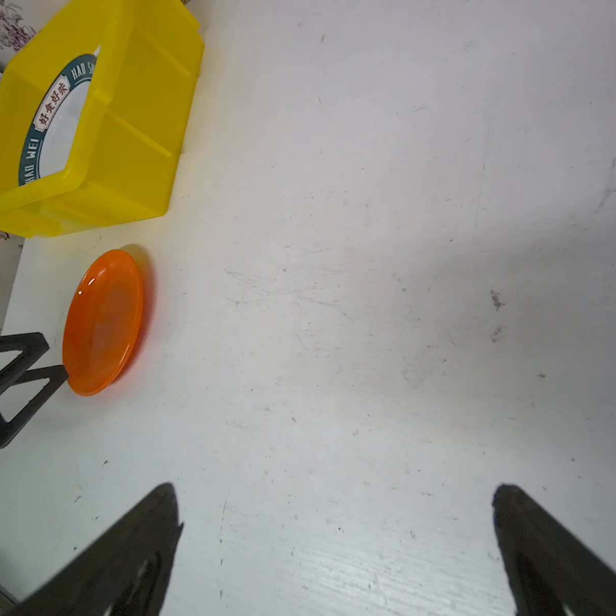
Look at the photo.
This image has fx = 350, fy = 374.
Should the hand be moved left or right to match up with the orange plate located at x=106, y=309? Use a full sentence.
The lateral correction needed for the orange plate is to the left.
by how far is the yellow plastic bin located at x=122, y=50 above or below the gripper axis in the wrist cam image
Measure in centimetres. Use a full sentence.
The TCP, moving up or down in the tool frame to center on the yellow plastic bin, needs to go 14.2 centimeters up.
For alignment with the yellow plastic bin, would you move the gripper left or right? Use a full sentence.
To center on the yellow plastic bin, the arm must translate left.
How far into the scene is the yellow plastic bin, counting from the camera? Measure in centimetres. Use a full sentence.
The yellow plastic bin lies at roughly 32.0 centimeters from the camera.
